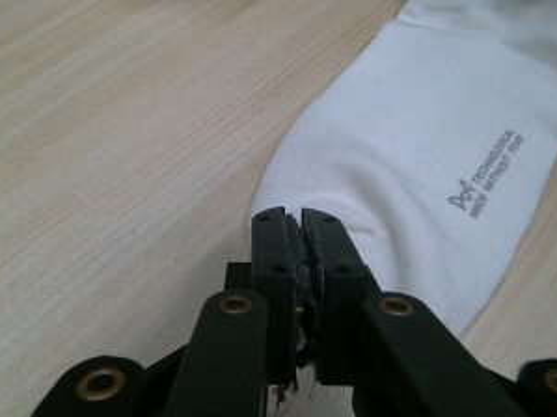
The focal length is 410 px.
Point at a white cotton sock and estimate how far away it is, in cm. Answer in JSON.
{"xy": [420, 153], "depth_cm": 13.7}
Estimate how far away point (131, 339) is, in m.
0.102
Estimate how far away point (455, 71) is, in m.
0.157
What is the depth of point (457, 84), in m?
0.154
